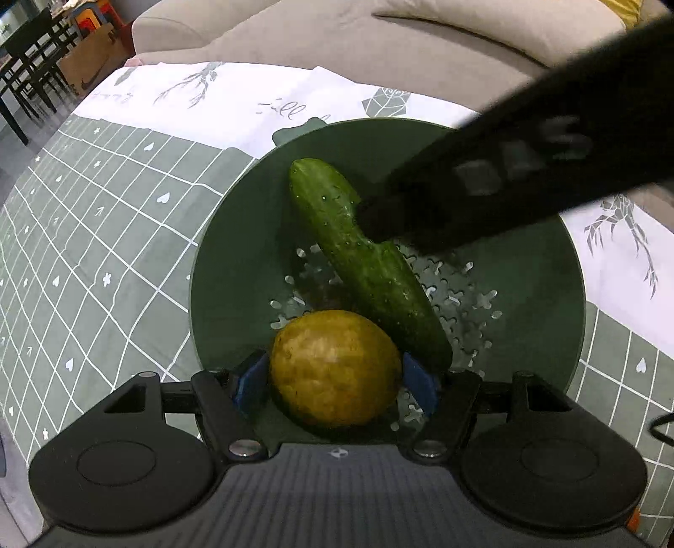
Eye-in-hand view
Let me check the distance from the spot at pixel (222, 60) to the lemon at pixel (335, 369).
[A] 246 mm [B] 484 mm
[B]
Determine whether the lemon at pixel (335, 369) is located at a distance greater than 200 mm from the camera.
[A] Yes [B] No
[B]
Determine whether the spot at pixel (222, 60) is located at a distance greater than 700 mm from the camera.
[A] No [B] Yes
[A]
Along the viewing direction, how far away is the green bowl at pixel (236, 253)?
[A] 170 mm [B] 443 mm [C] 714 mm [D] 274 mm
[A]
distance camera the spot at pixel (287, 170)
[A] 176 mm [B] 347 mm
[A]
